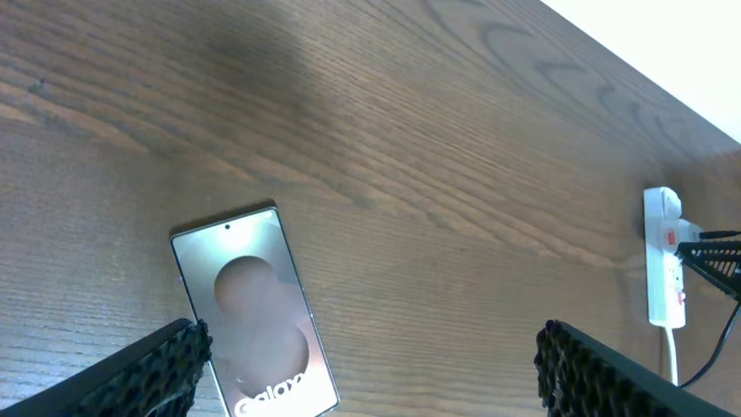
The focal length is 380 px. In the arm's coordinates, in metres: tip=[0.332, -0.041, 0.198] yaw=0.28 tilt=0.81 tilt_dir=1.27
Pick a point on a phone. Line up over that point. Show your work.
Phone: pixel (271, 370)
Where the gripper would land: (229, 302)
Error right in the picture ≈ 0.033 m
Error up in the picture ≈ -0.049 m
Picture right, in the arm's axes = (cos(yaw), sin(yaw)) = (cos(0.28), sin(0.28)) = (0.961, 0.276)
Picture up, in the arm's axes = (-sin(yaw), cos(yaw)) = (-0.276, 0.961)
Move = error right * picture right + error up * picture up = 0.033 * (0.961, 0.276) + (-0.049) * (-0.276, 0.961) = (0.045, -0.038) m
Goal = tip + move = (0.332, -0.041) + (0.045, -0.038) = (0.377, -0.079) m
Length of the move = sqrt(0.045^2 + (-0.038)^2) = 0.059 m
Already lined up (within 0.02 m)? 0.059 >= 0.02, so no
